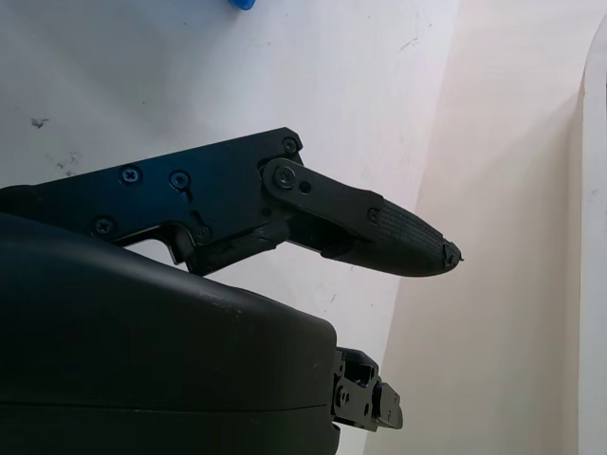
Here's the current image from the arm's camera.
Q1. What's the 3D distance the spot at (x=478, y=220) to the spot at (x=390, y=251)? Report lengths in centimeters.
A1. Somewhere around 42.9cm.

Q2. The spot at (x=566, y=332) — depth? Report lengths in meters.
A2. Somewhere near 0.402m.

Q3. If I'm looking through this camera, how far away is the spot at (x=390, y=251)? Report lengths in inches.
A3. Around 3.9in.

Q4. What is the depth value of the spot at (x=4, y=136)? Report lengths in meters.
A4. The camera is 0.133m from the spot at (x=4, y=136).

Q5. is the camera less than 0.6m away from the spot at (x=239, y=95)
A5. Yes.

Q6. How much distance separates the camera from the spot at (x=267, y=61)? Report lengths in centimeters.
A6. Its depth is about 24.7cm.

